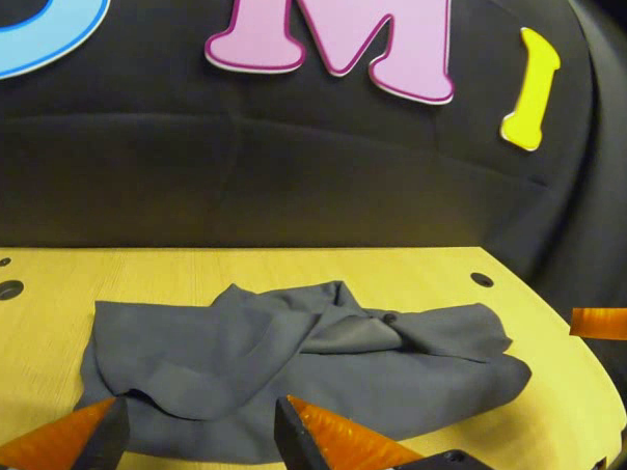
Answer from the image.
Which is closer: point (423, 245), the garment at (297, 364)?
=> The garment at (297, 364)
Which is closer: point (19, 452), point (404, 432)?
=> Point (19, 452)
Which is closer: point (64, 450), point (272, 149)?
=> Point (64, 450)
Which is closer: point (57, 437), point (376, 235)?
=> Point (57, 437)
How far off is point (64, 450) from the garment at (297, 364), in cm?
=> 29.4 cm
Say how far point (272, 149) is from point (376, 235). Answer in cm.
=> 27.8 cm
